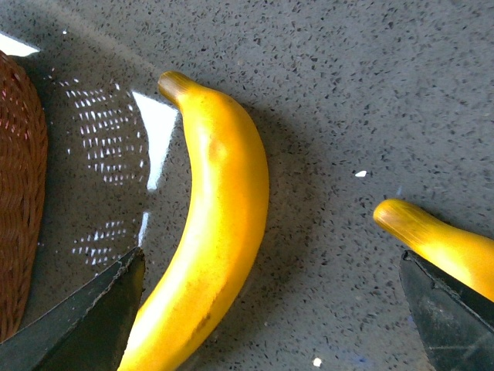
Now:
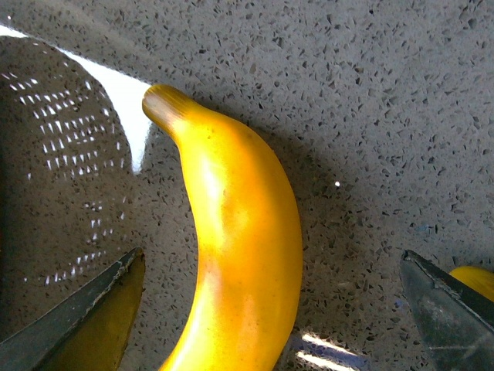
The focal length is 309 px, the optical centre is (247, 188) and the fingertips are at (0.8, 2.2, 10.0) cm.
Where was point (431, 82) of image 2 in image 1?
[364, 66]
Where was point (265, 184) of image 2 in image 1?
[239, 130]
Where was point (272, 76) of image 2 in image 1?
[252, 66]
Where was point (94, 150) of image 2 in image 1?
[119, 136]
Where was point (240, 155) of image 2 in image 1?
[222, 112]
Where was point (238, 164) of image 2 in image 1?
[220, 117]
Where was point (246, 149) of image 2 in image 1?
[227, 108]
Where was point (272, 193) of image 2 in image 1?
[244, 139]
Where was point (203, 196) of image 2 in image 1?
[196, 142]
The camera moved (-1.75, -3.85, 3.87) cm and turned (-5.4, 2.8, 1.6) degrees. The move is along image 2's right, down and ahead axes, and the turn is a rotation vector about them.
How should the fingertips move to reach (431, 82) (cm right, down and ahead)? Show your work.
In image 1: (364, 66)
Lens distortion: small
Without the rotation = (364, 66) rotated by (5.4, -2.8, -1.6) degrees = (348, 30)
Disparity in x = 348 − 431 = -83 px
Pixels from centre = 348 − 247 = 101 px
Depth = (focal length × move right − pixels from centre × move ahead) ÷ disparity = (309 × (-1.75) − 101 × 3.87) ÷ (-83) = (-540.75 − 390.87) ÷ (-83) = -931.62 ÷ (-83) = 11.2 cm
Right of the camera = (x − centre x) × depth ÷ focal length = (431 − 247) × 11.2 ÷ 309 = 6.7 cm
Down from the camera = (y − centre y) × depth ÷ focal length = (82 − 188) × 11.2 ÷ 309 = -3.8 cm
Offset = (right, down, depth) − fingertips = (6.7, -3.8, 11.2) − (0.8, 2.2, 10.0) = (5.9, -6.0, 1.2) cm
If I closed now, would that point be between the fingertips? no
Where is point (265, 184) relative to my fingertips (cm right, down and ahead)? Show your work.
In image 1: (239, 130)
Lens distortion: small
Without the rotation = (239, 130) rotated by (5.4, -2.8, -1.6) degrees = (221, 99)
Disparity in y = 99 − 184 = -85 px
Pixels from centre = 99 − 188 = -89 px
Depth = (focal length × move down − pixels from centre × move ahead) ÷ disparity = (309 × (-3.85) − (-89) × 3.87) ÷ (-85) = (-1189.65 − (-344.43)) ÷ (-85) = -845.22 ÷ (-85) = 9.9 cm
Right of the camera = (x − centre x) × depth ÷ focal length = (265 − 247) × 9.9 ÷ 309 = 0.6 cm
Down from the camera = (y − centre y) × depth ÷ focal length = (184 − 188) × 9.9 ÷ 309 = -0.1 cm
Offset = (right, down, depth) − fingertips = (0.6, -0.1, 9.9) − (0.8, 2.2, 10.0) = (-0.2, -2.3, -0.1) cm
If I closed now, would that point be between the fingertips? no
